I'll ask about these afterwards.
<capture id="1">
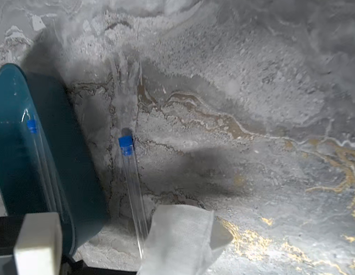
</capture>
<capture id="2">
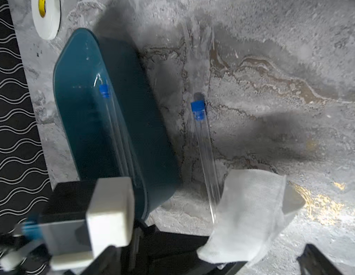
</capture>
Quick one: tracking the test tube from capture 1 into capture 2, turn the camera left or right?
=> right
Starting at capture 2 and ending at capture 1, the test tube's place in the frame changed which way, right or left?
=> left
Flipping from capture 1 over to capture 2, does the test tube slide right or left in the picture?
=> right
